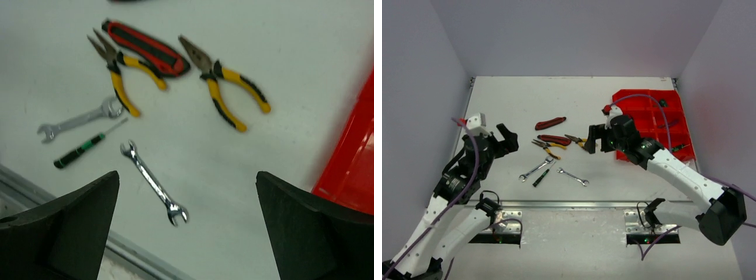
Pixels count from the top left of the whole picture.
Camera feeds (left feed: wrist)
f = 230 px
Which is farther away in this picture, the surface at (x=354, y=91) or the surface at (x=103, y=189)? Probably the surface at (x=354, y=91).
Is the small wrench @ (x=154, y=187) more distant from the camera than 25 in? no
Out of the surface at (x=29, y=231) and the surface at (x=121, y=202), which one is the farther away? The surface at (x=121, y=202) is the more distant one.
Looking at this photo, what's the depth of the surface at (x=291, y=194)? 4.0 in, roughly.
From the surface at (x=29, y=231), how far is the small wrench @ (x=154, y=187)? 10.7 in or so.
